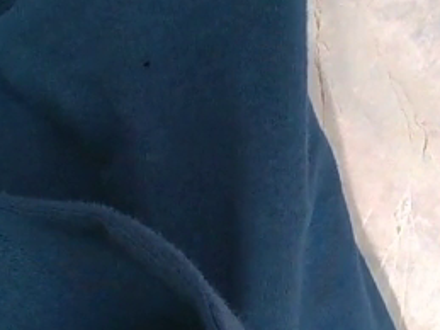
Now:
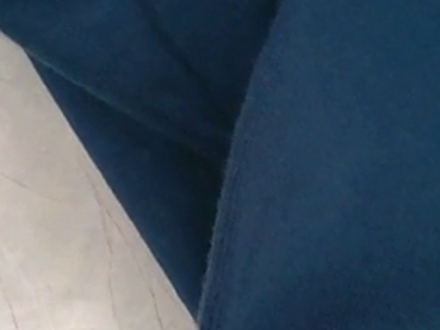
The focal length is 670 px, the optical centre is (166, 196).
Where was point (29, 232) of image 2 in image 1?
out of view
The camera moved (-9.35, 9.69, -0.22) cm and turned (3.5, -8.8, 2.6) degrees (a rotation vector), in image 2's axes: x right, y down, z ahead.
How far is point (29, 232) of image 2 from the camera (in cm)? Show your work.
Match in image 1: out of view, so can't triangulate
Estimated depth ≈ 17.2 cm
